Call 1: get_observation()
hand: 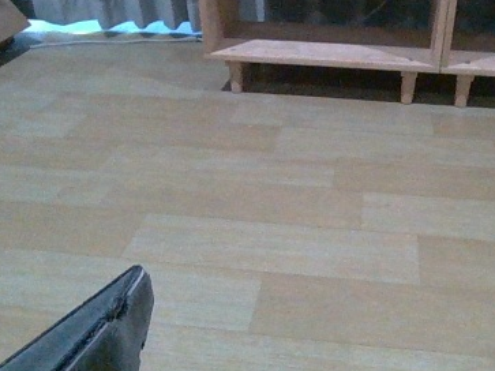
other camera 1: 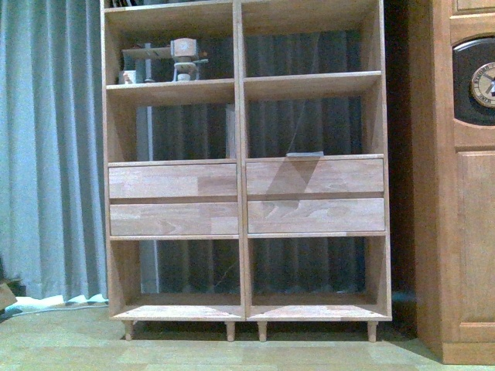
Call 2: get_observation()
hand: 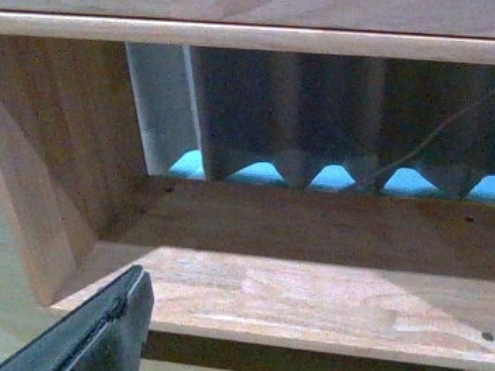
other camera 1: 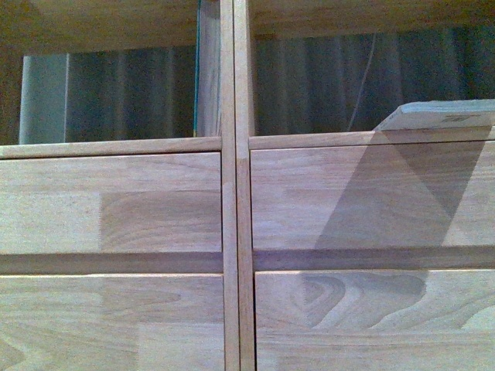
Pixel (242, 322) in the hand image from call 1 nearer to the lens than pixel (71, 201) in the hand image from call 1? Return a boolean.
true
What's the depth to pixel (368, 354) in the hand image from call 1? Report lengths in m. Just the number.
0.72
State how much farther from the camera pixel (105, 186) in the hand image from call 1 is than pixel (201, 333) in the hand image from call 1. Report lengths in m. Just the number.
0.33
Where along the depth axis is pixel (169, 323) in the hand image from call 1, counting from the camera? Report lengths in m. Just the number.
0.79
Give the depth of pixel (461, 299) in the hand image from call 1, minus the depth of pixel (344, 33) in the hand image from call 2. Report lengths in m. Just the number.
0.41
